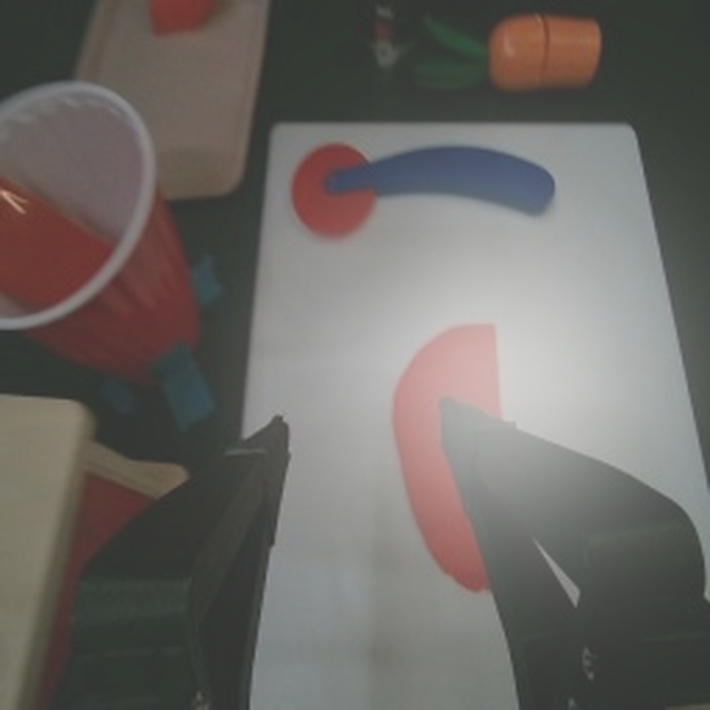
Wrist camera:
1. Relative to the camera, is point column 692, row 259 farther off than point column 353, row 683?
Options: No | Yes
Yes
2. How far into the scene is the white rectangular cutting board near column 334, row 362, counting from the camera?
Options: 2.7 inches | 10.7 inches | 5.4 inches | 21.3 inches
10.7 inches
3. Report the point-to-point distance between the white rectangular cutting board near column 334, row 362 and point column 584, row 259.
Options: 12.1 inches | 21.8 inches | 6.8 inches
6.8 inches
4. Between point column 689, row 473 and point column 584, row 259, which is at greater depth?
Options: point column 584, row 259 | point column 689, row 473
point column 584, row 259
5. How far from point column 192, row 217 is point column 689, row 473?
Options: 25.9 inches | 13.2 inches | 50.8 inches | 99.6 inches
13.2 inches
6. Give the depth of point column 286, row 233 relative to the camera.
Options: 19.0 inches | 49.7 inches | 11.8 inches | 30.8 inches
11.8 inches
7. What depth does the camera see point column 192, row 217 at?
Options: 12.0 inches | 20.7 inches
12.0 inches
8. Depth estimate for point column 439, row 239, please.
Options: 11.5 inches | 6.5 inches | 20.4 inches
11.5 inches
